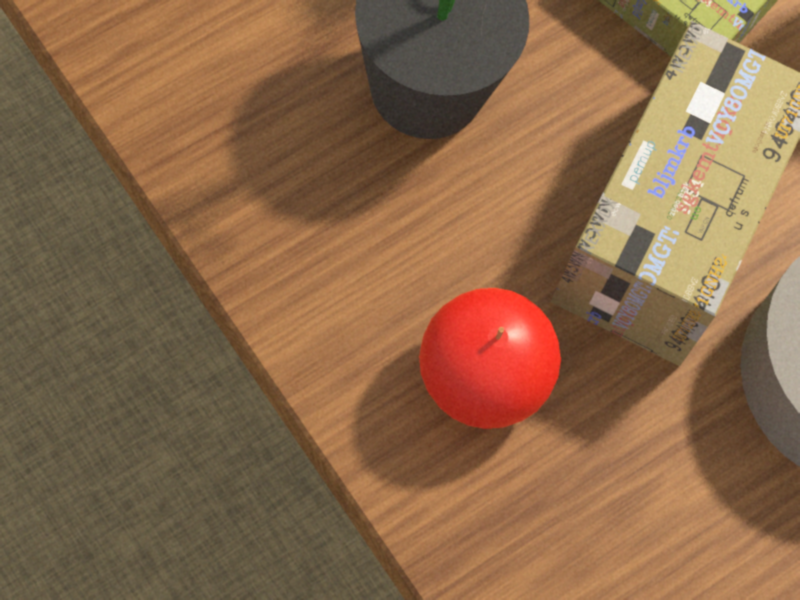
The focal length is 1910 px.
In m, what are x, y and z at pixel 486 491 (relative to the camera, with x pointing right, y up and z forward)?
(0.040, -0.089, 0.889)

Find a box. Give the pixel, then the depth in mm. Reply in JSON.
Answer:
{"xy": [685, 196], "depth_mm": 870}

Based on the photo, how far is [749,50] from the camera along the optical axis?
2.949 ft

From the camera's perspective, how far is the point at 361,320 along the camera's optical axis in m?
0.913

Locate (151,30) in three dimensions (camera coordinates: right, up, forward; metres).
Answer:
(-0.125, 0.135, 0.957)

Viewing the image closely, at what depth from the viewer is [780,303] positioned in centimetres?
88.2

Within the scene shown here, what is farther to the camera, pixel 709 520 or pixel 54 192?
pixel 54 192

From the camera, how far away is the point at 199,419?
5.120 ft

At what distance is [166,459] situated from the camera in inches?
60.90

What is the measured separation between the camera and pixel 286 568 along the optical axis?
1.524 metres

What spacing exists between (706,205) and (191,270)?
0.808 ft

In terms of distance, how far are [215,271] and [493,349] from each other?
0.491ft

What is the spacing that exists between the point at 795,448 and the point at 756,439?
0.073ft

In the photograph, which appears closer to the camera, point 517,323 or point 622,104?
point 517,323

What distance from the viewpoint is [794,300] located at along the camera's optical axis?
0.883m

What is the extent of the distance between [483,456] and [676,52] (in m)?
0.210

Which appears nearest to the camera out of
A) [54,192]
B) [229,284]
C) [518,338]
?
[518,338]

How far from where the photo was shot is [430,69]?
0.880m
